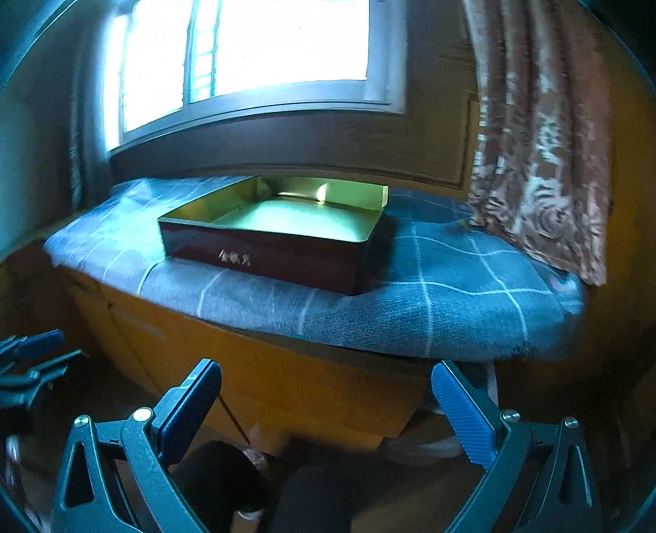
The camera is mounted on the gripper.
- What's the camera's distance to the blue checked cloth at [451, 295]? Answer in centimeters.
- 22.7 centimeters.
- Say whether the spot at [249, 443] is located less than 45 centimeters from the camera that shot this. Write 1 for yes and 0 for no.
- 0
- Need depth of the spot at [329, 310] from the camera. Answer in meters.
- 0.213 meters.
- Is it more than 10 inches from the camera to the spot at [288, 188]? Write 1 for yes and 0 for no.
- 1
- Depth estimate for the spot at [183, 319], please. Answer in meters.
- 0.247 meters.
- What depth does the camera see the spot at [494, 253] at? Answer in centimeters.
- 31.0 centimeters.
